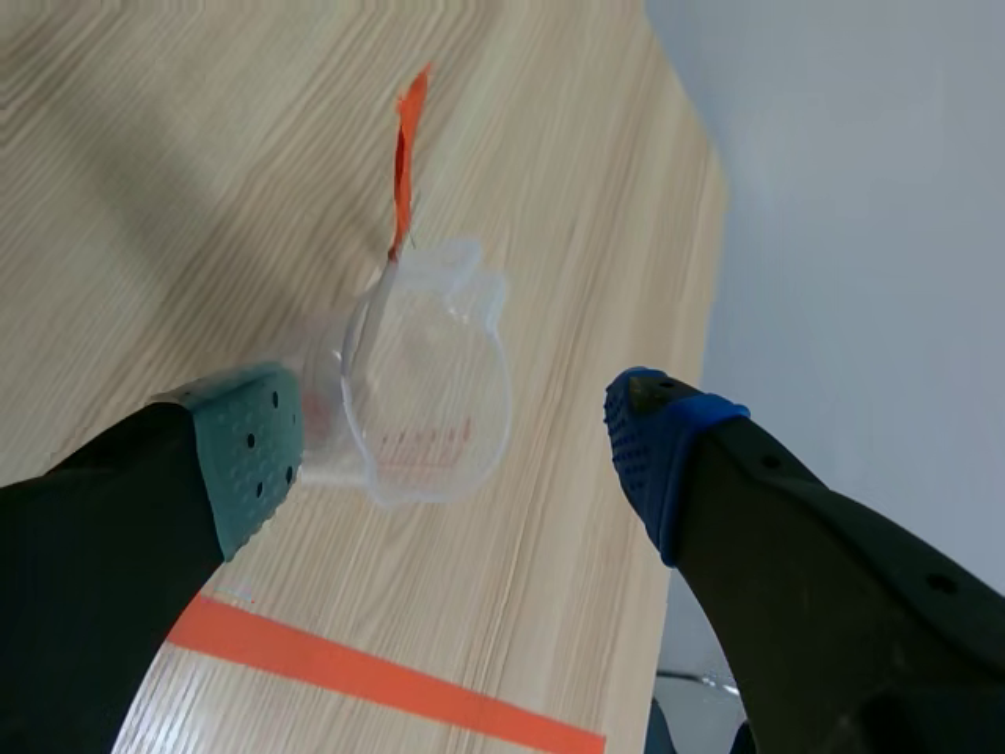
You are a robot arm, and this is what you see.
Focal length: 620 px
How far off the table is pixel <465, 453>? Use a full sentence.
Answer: Measured up from the table, pixel <465, 453> is at 7.1cm.
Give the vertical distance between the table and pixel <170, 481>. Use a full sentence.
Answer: Pixel <170, 481> is 16.7cm above the table.
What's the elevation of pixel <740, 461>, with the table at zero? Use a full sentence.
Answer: Relative to the table, the height of pixel <740, 461> is 23.1cm.
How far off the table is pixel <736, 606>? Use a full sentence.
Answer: Measured up from the table, pixel <736, 606> is at 22.9cm.
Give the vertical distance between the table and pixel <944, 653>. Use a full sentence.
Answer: Relative to the table, the height of pixel <944, 653> is 25.7cm.
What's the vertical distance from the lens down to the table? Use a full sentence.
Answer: The camera is 26.5cm above the table.
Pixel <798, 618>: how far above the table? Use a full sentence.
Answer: Measured up from the table, pixel <798, 618> is at 24.0cm.
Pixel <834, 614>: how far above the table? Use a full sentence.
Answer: Relative to the table, the height of pixel <834, 614> is 24.5cm.
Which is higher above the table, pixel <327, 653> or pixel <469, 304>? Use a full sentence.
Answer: The one that's higher is pixel <469, 304>.
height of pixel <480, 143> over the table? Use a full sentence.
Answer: Measured up from the table, pixel <480, 143> is at 0.0cm.
